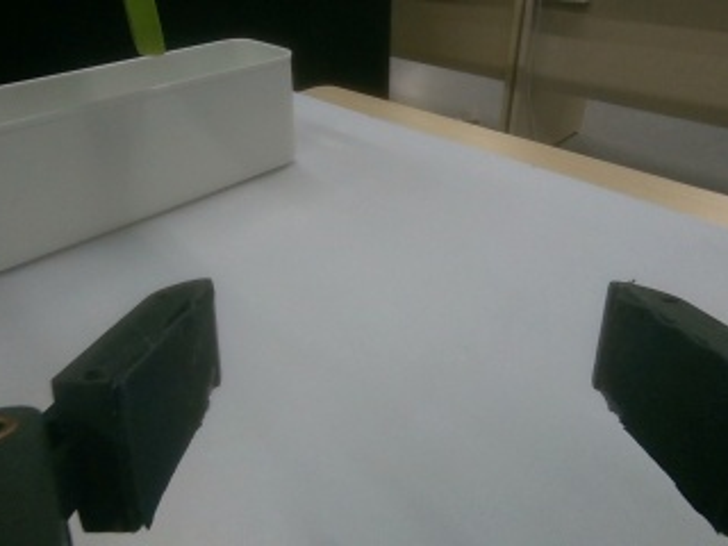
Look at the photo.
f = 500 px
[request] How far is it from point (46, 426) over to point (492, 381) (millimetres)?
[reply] About 212 millimetres, straight-line.
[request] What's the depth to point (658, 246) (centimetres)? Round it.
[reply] Looks like 33 centimetres.
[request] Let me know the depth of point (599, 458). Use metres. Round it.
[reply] Point (599, 458) sits about 0.21 metres away.
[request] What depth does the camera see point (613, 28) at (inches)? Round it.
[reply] It's 57 inches away.
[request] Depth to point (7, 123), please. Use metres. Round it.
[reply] That's 0.29 metres.
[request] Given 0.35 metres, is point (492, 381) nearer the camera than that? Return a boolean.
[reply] true
